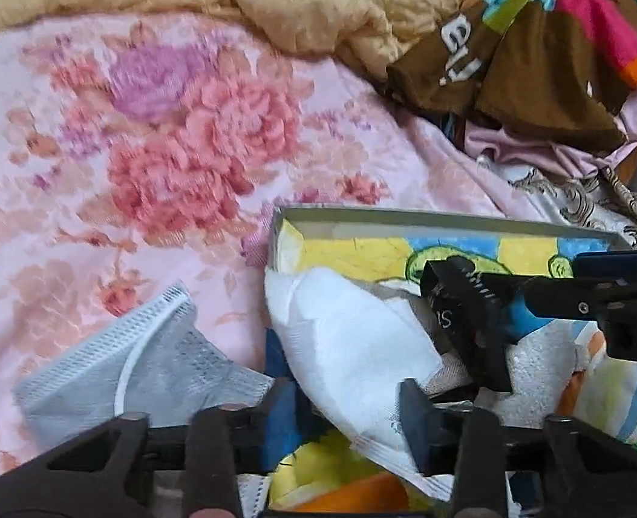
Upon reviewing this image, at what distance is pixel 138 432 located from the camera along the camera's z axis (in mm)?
84

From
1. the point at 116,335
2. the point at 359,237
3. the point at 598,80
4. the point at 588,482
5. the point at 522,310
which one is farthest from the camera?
the point at 598,80

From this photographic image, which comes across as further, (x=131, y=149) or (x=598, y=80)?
(x=598, y=80)

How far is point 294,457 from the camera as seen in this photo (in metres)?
0.177

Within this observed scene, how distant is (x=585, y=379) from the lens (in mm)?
233

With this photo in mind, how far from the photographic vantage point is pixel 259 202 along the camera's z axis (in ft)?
1.343

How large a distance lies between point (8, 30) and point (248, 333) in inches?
18.72

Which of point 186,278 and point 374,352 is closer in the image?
point 374,352

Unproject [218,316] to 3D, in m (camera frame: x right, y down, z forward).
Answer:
(-0.064, 0.036, 0.283)

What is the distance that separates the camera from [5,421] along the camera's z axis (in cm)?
16.3

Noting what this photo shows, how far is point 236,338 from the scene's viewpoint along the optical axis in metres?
0.268

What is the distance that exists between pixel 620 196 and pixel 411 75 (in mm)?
300

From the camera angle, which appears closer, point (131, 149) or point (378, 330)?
point (378, 330)

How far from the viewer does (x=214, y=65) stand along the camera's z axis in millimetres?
492

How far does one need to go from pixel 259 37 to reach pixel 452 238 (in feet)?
1.223

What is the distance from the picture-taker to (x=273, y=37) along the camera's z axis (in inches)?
20.85

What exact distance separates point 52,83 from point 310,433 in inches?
16.53

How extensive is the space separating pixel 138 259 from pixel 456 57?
1.599 ft

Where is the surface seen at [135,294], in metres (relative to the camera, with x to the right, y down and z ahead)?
(-0.121, 0.022, 0.281)

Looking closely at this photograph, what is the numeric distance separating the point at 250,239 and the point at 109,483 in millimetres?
308

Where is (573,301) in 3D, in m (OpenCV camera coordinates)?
(0.120, 0.019, 0.189)

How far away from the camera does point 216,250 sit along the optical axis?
339 mm

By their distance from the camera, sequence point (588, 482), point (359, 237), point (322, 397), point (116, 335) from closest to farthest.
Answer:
point (588, 482) < point (116, 335) < point (322, 397) < point (359, 237)
